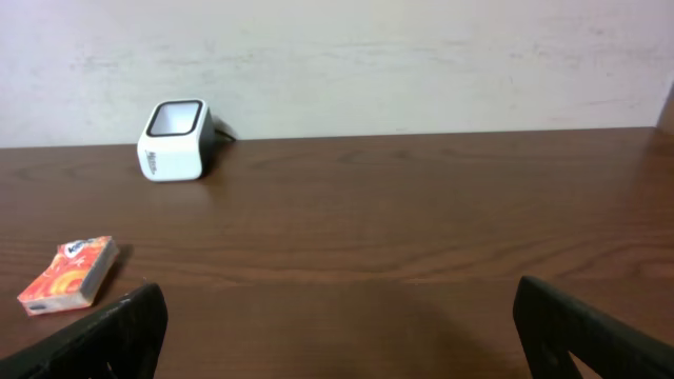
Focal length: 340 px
If the picture were reflected across its vertical centre line, is the white barcode scanner located at (176, 142) then to the left or right of the orange-red packet located at (64, 288)? left
Which side of centre, right or left, is the only one the orange-red packet located at (64, 288) is present in? left
For an observer way out past the white barcode scanner located at (176, 142) and the orange-red packet located at (64, 288), facing the camera, which would be the foreground object, the white barcode scanner located at (176, 142) or the orange-red packet located at (64, 288)? the white barcode scanner
To drag a selection box from the center of the orange-red packet located at (64, 288) to the center of the white barcode scanner located at (176, 142) in top-origin pixel coordinates, would the y displacement be negative or positive? negative
If you set aside whichever of the white barcode scanner located at (176, 142) and the orange-red packet located at (64, 288) is farther from the camera, is the white barcode scanner located at (176, 142) what remains? no
